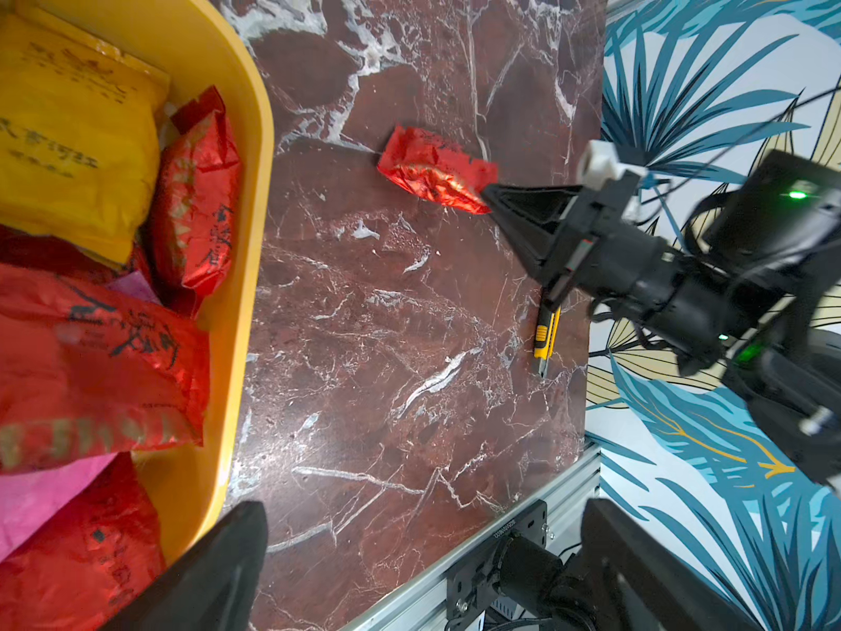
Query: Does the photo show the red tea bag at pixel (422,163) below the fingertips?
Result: No.
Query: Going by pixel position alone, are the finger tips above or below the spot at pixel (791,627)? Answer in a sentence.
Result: In the frame, the finger tips are above the spot at pixel (791,627).
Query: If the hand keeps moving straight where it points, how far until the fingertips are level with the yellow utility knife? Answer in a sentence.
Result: Projected onto the approach axis, the distance from the fingertips to the yellow utility knife comes to 34.4cm.
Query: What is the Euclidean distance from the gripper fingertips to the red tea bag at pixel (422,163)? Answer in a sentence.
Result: Measured at the fingertips, my distance to the red tea bag at pixel (422,163) is 24.9cm.
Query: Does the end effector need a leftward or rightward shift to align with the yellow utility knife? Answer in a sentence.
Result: To center on the yellow utility knife, the arm must translate right.
